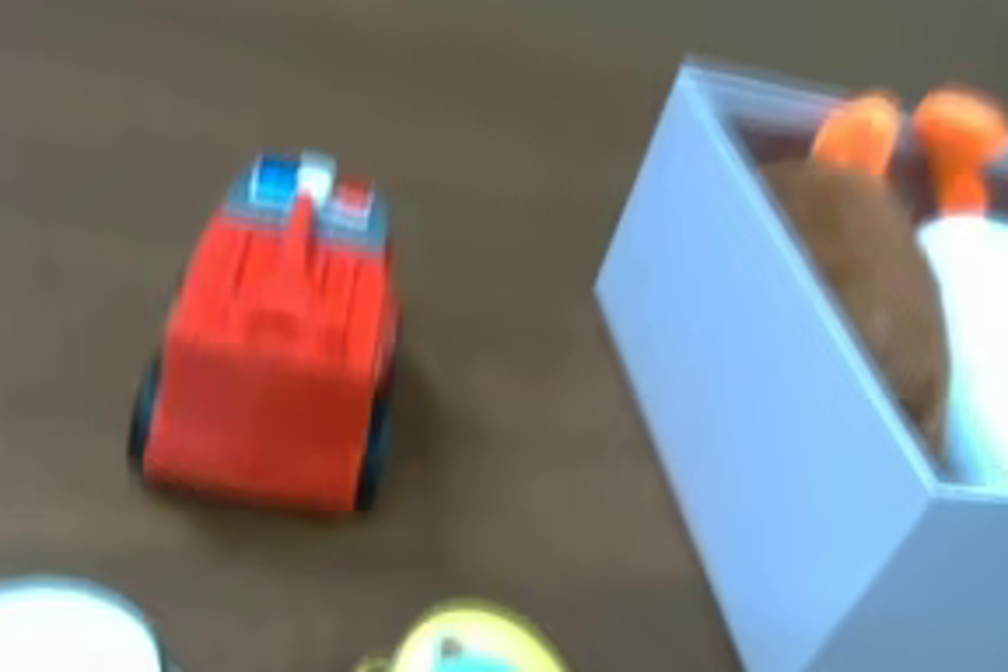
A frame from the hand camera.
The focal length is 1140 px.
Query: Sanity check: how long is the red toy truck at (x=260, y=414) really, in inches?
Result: roughly 3.5 inches
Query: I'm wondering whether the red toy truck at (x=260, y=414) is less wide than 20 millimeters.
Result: no
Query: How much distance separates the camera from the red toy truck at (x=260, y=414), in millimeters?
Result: roughly 265 millimeters
